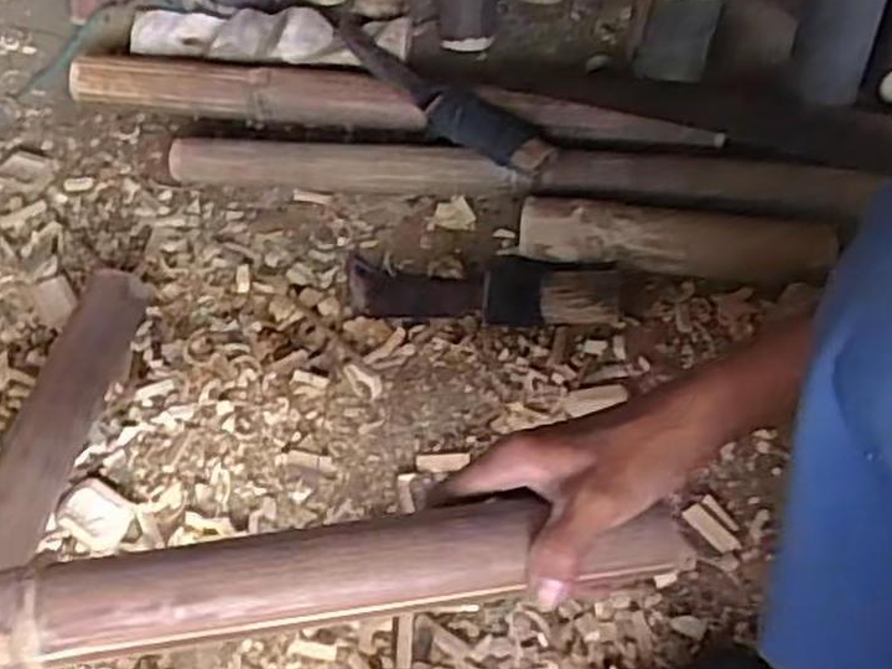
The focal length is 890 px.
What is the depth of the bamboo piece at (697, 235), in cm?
76.4
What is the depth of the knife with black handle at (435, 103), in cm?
87.2
